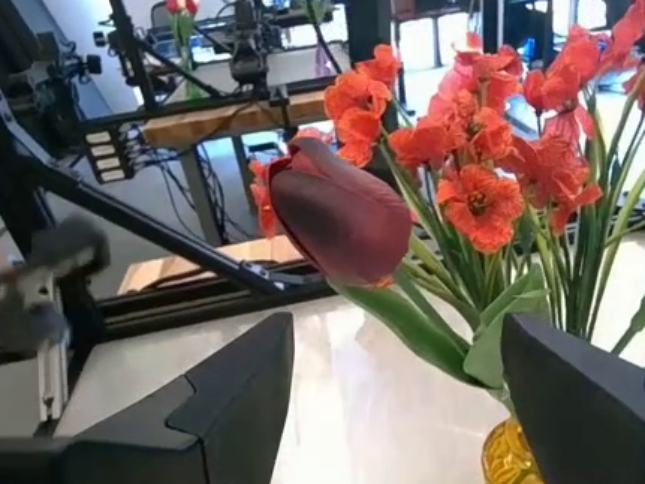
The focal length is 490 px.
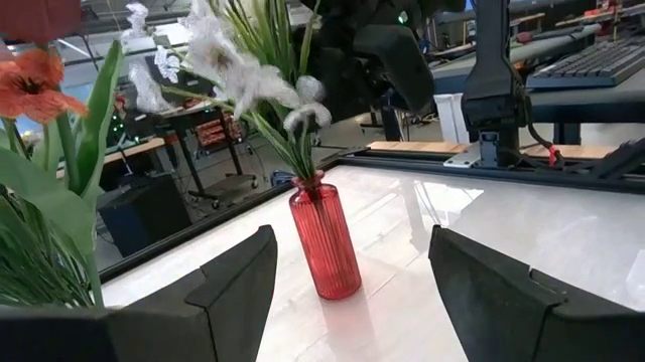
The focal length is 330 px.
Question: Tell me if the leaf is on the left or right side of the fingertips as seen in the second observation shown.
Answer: left

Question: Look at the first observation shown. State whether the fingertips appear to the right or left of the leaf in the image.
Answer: left

